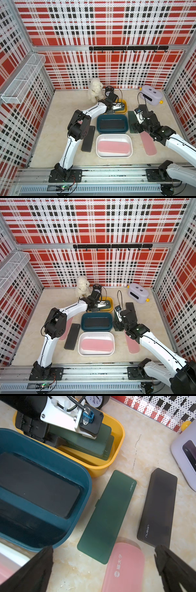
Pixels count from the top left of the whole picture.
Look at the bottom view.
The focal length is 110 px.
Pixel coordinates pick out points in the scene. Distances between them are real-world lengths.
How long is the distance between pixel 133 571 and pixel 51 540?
0.591 ft

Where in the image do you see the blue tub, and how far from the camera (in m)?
[86, 497], 0.214 m

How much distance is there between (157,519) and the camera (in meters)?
0.263

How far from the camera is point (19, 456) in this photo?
0.268 meters

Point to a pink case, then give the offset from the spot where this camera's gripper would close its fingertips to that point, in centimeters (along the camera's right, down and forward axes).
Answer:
[125,566], offset (5.3, 9.2, 13.5)

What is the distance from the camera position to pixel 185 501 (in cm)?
31.9

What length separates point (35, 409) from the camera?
17.7 centimetres

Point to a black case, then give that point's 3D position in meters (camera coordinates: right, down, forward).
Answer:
[157,506], at (0.154, 0.028, 0.275)

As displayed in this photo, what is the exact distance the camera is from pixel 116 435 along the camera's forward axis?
0.310 m

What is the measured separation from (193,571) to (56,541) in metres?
0.226

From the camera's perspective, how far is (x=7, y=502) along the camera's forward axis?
0.248m

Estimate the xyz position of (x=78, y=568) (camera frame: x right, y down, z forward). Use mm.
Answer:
(-40, 142, 231)

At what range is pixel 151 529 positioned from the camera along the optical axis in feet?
0.832

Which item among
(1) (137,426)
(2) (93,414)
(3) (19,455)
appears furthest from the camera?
(1) (137,426)

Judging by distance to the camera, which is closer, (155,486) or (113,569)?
(113,569)

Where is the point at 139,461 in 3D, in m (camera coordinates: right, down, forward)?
(0.136, -0.097, 0.346)

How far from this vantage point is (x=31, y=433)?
209 millimetres

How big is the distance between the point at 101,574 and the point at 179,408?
0.578 metres

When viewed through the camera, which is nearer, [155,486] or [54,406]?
[54,406]

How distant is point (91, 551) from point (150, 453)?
33.7 cm
